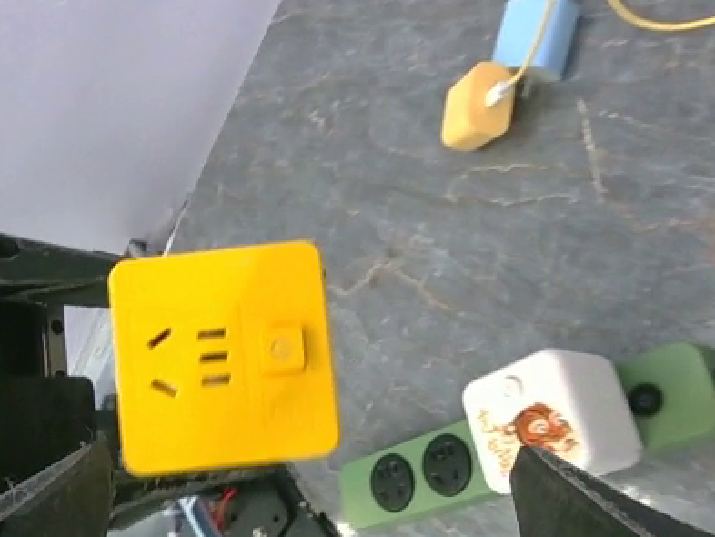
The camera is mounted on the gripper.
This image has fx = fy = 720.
Q1. Suppose the white cube at (x=557, y=401) stays put and the yellow cube at (x=222, y=332) gets nudged away from it. Seen from the camera, does the yellow cube at (x=222, y=332) slide left or right? Answer in JSON.
A1. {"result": "left"}

Q2. Mirror the photo across its vertical centre line. From the white cube at (x=557, y=401), which way is the yellow cube at (x=222, y=332) now, left or right? Answer in JSON.
A2. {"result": "right"}

